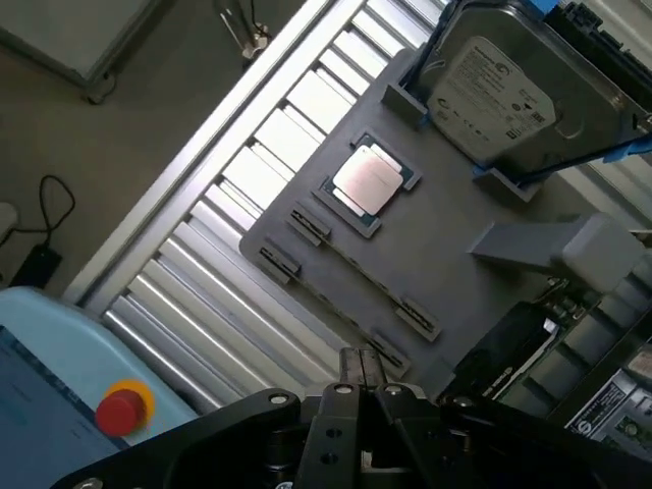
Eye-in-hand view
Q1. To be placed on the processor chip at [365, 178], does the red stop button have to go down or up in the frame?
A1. up

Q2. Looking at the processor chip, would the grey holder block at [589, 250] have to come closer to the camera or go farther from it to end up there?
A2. farther

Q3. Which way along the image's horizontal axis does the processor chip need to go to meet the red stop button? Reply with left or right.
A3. left

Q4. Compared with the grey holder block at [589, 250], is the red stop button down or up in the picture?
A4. down

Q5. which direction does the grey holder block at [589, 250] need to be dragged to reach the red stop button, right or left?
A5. left

